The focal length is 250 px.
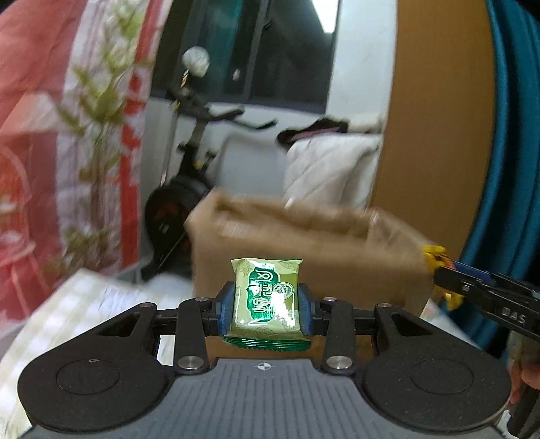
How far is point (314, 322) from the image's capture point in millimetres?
99

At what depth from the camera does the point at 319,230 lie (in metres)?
0.451

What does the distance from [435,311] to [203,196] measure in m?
1.066

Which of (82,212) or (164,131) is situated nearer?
(82,212)

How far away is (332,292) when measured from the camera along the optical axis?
10.03 inches

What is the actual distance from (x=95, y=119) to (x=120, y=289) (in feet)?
2.079

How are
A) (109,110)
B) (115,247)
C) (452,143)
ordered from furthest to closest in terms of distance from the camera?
1. (115,247)
2. (109,110)
3. (452,143)

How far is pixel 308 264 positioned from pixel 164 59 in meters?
1.827

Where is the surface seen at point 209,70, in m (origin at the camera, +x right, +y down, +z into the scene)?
(-0.416, -1.119, 1.519)

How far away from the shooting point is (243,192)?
1.461 m

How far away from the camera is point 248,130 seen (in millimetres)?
1356

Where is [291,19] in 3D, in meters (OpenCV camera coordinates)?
(0.150, -1.350, 1.222)

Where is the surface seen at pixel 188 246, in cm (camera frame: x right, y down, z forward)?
(-43.0, 10.0, 132.4)

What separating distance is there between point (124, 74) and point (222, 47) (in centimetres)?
106.8

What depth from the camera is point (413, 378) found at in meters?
0.048

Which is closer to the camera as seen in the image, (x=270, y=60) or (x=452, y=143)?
(x=452, y=143)

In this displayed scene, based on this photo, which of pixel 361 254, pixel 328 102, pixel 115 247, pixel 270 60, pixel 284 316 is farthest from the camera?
pixel 270 60

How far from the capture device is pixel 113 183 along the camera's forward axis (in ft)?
2.812

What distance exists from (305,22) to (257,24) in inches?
13.21

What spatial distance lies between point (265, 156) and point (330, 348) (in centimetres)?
135.8

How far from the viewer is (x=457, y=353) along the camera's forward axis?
53 mm

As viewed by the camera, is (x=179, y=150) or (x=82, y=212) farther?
(x=179, y=150)

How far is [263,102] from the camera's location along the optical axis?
56.77 inches
